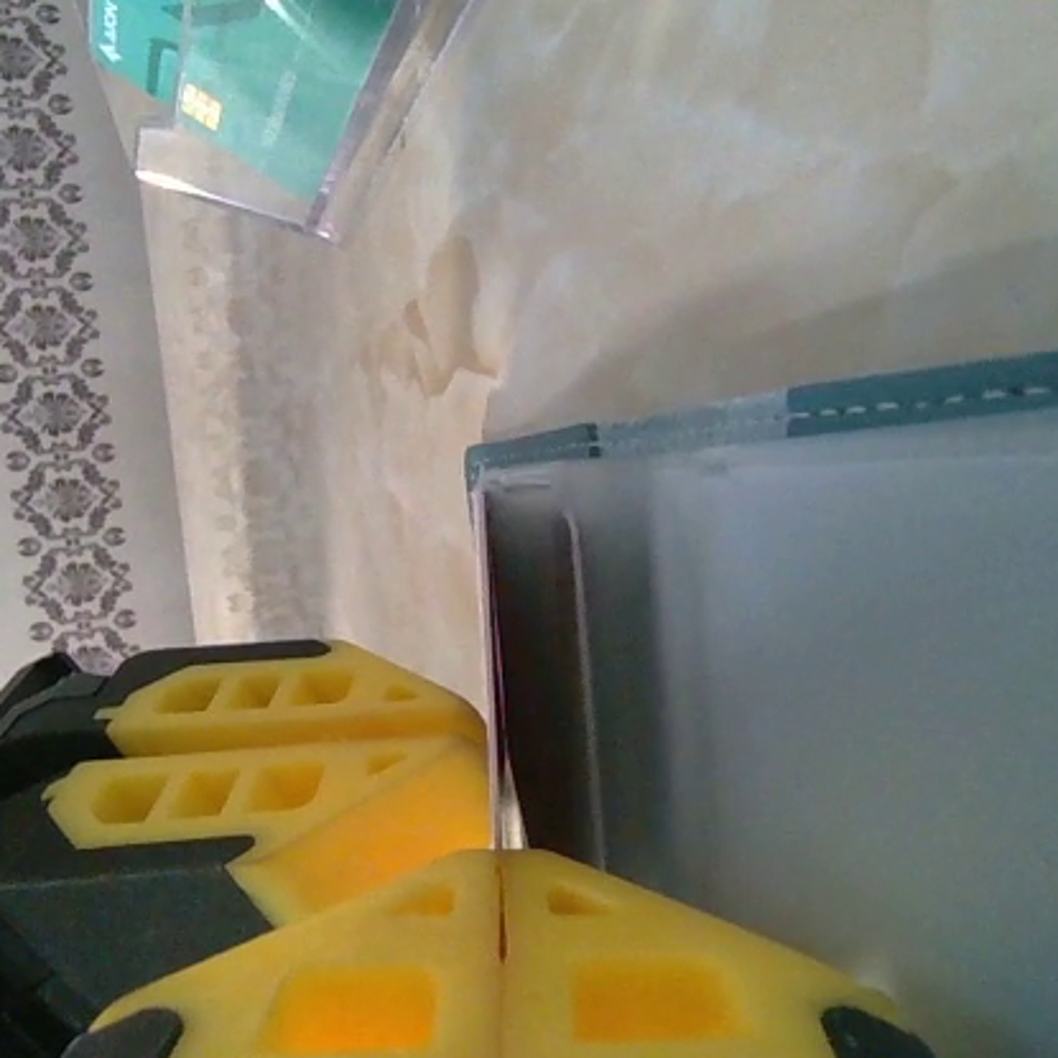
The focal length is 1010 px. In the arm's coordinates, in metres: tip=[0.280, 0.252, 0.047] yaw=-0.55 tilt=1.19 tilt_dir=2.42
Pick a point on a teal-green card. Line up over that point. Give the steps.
Teal-green card: at (274, 19)
Where the gripper would land: (726, 842)
Offset right in the picture ≈ -0.120 m
Offset up in the picture ≈ 0.095 m
Picture right, in the arm's axes = (cos(yaw), sin(yaw)) = (cos(-0.55), sin(-0.55)) = (0.853, -0.523)
Picture up, in the arm's axes = (-sin(yaw), cos(yaw)) = (0.523, 0.853)
Move = offset right · picture right + offset up · picture up = -0.120 · (0.853, -0.523) + 0.095 · (0.523, 0.853) = (-0.053, 0.144) m
Goal = tip + move = (0.280, 0.252) + (-0.053, 0.144) = (0.227, 0.396) m
Length of the move = √((-0.053)² + 0.144²) = 0.153 m
Lined up before moving (within 0.02 m)? 0.153 ≥ 0.02, so no
